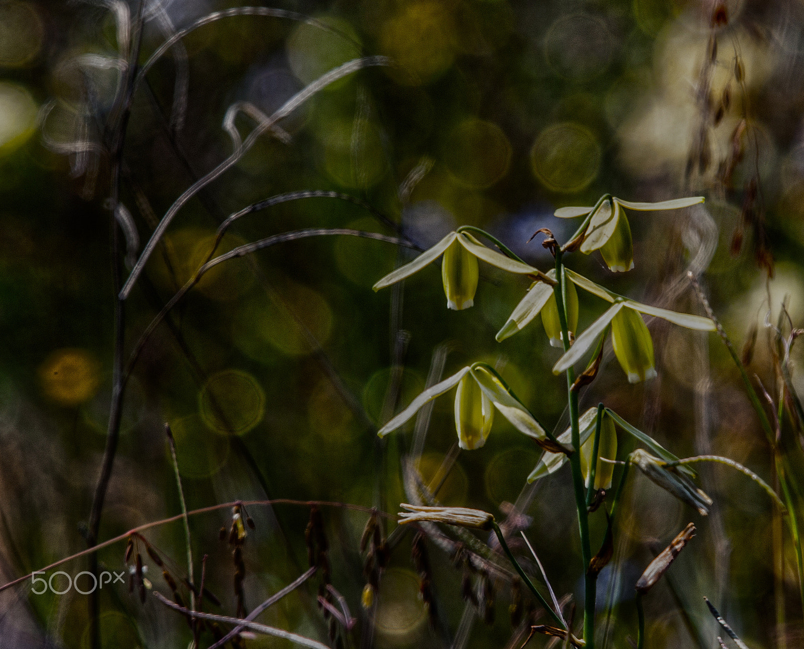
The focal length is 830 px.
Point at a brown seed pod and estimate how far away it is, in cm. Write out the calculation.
Position in the image: (664, 560)
Endpoints: (637, 592), (694, 525)
Size in the image = √((694 − 637)² + (592 − 525)²) = 88 px
True size ≈ 2.0 cm
Distance from the camera = focal length × true size ÷ size in the image = 830 × 2.0 ÷ 88 = 18.9 cm
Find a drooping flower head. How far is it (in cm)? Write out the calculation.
Position in the image: (478, 407)
Endpoints: (411, 401), (567, 450)
Size in the image = √((567 − 411)² + (450 − 401)²) = 164 px
True size ≈ 3.9 cm
Distance from the camera = focal length × true size ÷ size in the image = 830 × 3.9 ÷ 164 = 19.7 cm
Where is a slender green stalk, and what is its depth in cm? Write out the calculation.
Position in the image: (184, 514)
Endpoints: (167, 424), (194, 609)
Size in the image = √((194 − 167)² + (609 − 424)²) = 187 px
True size ≈ 5.5 cm
Distance from the camera = focal length × true size ÷ size in the image = 830 × 5.5 ÷ 187 = 24.4 cm
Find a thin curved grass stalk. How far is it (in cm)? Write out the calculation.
Position in the image: (238, 254)
Endpoints: (132, 351), (402, 240)
Size in the image = √((402 − 132)² + (351 − 240)²) = 292 px
True size ≈ 9.5 cm
Distance from the camera = focal length × true size ÷ size in the image = 830 × 9.5 ÷ 292 = 27.0 cm
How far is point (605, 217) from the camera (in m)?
0.200
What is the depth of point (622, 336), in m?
0.192
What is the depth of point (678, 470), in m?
0.194
